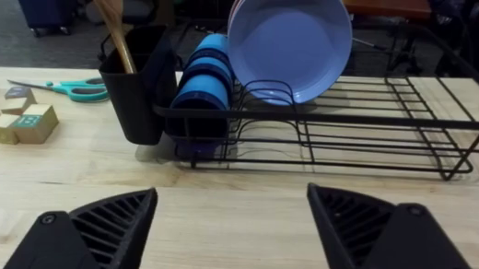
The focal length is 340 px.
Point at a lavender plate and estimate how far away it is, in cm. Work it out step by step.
Pixel: (287, 46)
Endpoints: (225, 52), (349, 52)
Span in the image = 349 − 225 = 124 px
True span ≈ 17.8 cm
Depth = focal length × true span / span in the image = 340 × 17.8 / 124 = 48.8 cm
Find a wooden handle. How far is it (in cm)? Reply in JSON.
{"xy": [114, 37], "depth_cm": 40.3}
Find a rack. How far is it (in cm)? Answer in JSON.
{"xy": [371, 120], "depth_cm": 34.4}
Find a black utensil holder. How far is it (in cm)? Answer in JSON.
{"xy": [140, 87], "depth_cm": 35.8}
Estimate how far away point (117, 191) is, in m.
0.398
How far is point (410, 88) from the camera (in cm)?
58.8
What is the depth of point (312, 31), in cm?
49.2
